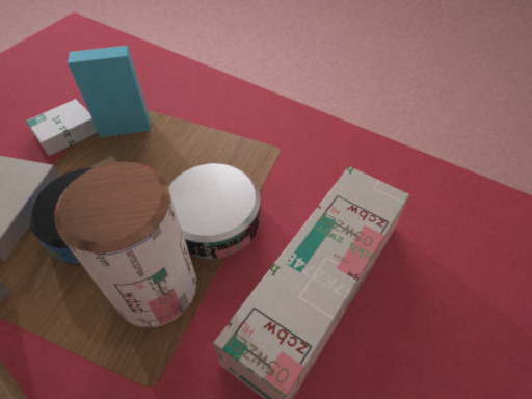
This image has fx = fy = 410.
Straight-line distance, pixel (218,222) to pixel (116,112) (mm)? 181
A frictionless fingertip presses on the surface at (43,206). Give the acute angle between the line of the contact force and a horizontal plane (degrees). 90
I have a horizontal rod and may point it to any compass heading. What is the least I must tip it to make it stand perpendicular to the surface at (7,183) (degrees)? 90
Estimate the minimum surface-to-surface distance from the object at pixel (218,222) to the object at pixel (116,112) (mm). 101
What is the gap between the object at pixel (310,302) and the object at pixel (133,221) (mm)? 47
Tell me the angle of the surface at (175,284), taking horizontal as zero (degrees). 90
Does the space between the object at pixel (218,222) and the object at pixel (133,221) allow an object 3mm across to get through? yes
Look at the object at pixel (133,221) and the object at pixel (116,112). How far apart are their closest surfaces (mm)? 158
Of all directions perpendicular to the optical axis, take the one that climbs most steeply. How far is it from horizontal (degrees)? 37
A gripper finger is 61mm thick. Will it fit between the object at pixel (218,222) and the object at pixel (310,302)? no
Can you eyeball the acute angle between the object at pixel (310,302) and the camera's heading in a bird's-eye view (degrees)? 35
